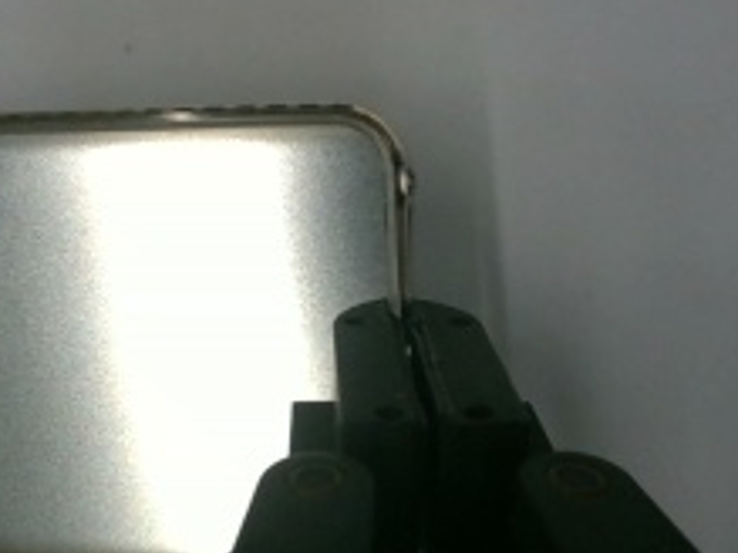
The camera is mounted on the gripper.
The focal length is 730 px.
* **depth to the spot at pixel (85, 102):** 148 mm
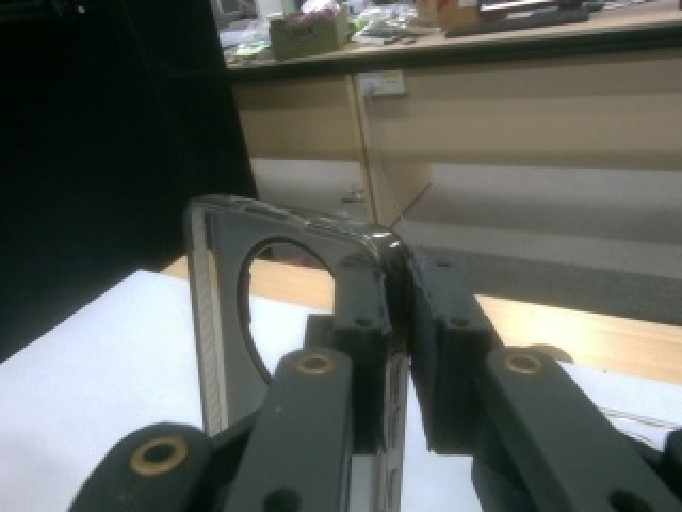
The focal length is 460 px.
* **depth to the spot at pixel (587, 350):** 400 mm
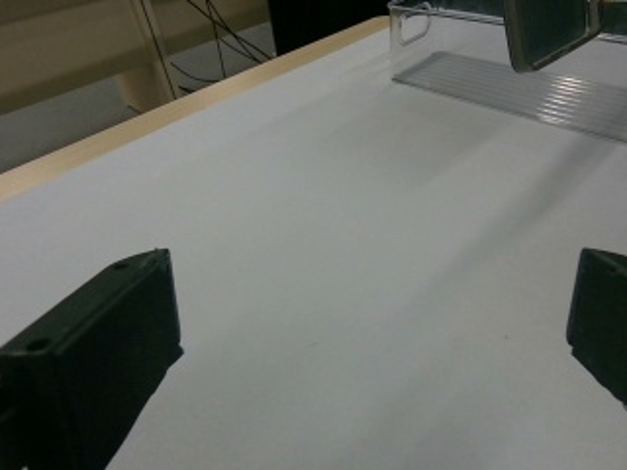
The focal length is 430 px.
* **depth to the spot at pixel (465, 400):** 185 mm
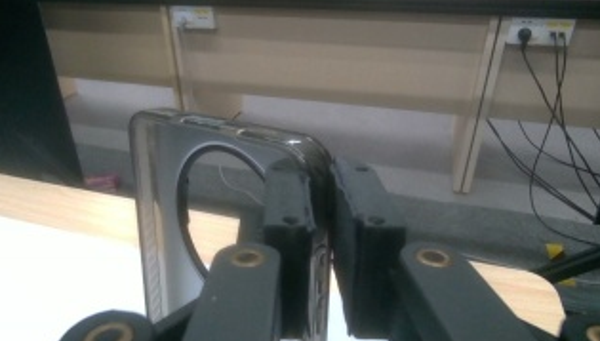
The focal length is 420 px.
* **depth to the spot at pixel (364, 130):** 2202 mm
